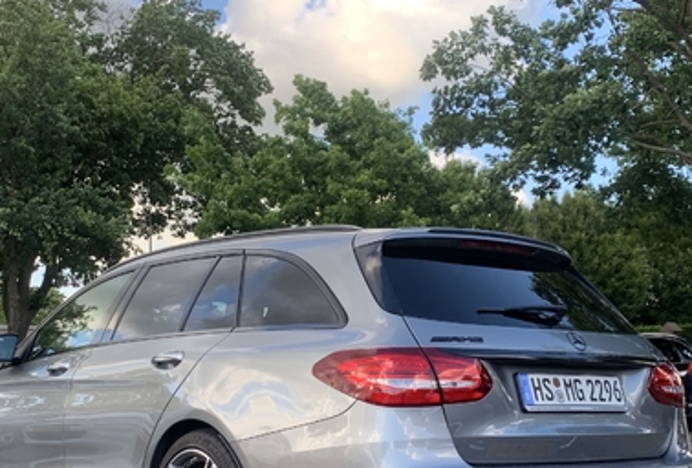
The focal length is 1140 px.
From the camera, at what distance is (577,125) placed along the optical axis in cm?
2451

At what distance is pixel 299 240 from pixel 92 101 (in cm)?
3241

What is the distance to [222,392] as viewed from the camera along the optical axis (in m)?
4.85

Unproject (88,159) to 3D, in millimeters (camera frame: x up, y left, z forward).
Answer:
(2430, 8418, 37155)

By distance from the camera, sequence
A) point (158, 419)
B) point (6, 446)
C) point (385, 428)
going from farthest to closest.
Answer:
point (6, 446) > point (158, 419) > point (385, 428)

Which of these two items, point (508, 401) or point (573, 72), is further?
point (573, 72)

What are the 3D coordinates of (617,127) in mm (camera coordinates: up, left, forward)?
(2316, -5882, 25181)

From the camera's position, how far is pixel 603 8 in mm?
25904

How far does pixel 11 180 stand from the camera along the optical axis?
33834 mm

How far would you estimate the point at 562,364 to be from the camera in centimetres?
464

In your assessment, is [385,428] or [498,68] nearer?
[385,428]

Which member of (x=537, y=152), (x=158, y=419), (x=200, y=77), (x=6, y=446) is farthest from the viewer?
(x=200, y=77)

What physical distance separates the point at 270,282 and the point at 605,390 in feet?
4.99

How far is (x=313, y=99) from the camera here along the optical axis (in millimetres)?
38724

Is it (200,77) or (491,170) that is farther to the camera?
(200,77)

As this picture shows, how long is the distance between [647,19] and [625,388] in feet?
71.9

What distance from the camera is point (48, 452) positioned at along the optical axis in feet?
19.9

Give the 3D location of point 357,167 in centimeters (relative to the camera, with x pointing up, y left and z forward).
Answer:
(217, -38, 3729)

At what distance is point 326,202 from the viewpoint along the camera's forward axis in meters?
36.9

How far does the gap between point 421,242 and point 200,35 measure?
117 ft

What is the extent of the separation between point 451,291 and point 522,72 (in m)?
22.2

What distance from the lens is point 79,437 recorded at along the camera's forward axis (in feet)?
18.9

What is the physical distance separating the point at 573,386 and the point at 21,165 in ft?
101
